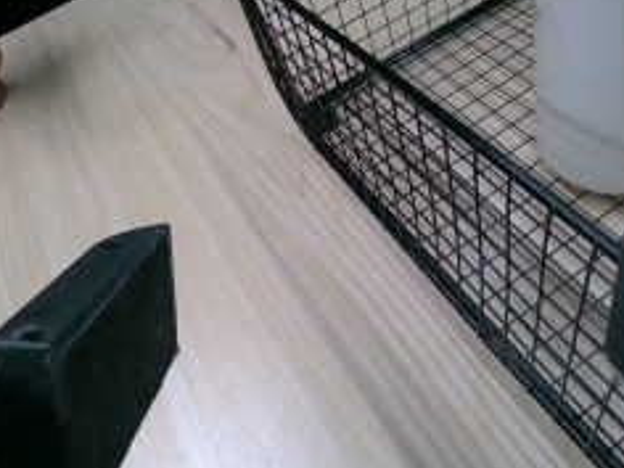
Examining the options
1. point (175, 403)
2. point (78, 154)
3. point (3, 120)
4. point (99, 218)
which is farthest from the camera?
point (3, 120)

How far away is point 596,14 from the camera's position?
0.167 m

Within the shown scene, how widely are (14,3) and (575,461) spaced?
0.648 metres

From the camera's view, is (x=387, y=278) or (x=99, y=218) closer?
(x=387, y=278)

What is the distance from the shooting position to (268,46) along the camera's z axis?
0.928 feet

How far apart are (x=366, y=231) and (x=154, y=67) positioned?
0.725ft

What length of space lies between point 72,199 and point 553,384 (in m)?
0.270

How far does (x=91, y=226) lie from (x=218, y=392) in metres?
0.134

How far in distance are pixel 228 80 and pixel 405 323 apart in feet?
0.692

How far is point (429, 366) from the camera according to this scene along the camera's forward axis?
0.218 metres

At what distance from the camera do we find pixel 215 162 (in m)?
0.321

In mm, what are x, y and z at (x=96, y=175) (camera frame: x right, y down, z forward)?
(-126, -34, 342)

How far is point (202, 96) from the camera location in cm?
36.3

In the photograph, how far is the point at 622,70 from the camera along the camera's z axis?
177 millimetres

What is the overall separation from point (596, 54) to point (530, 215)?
0.245 feet

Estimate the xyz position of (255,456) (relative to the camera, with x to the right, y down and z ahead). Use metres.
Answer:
(-0.021, 0.082, 0.216)

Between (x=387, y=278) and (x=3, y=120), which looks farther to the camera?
(x=3, y=120)

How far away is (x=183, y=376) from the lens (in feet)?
0.800

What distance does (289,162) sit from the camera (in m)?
0.305

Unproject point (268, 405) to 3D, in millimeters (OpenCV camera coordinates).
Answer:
(-17, 66, 226)

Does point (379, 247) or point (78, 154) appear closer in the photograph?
point (379, 247)

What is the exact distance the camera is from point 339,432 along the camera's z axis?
21.2cm

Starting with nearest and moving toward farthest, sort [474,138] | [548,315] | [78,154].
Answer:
[474,138] → [548,315] → [78,154]
